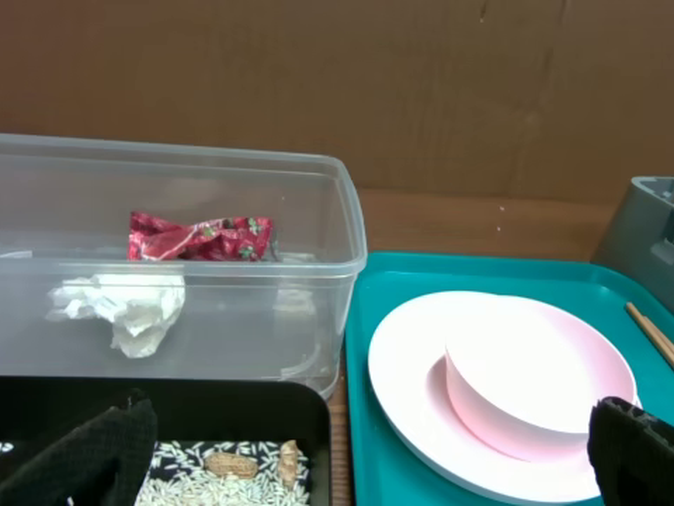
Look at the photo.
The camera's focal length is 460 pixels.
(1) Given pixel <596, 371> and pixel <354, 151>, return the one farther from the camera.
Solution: pixel <354, 151>
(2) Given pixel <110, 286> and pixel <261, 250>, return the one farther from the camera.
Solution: pixel <261, 250>
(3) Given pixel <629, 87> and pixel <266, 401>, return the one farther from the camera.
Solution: pixel <629, 87>
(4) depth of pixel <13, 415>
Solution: around 10.2 in
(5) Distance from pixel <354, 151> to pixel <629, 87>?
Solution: around 14.6 in
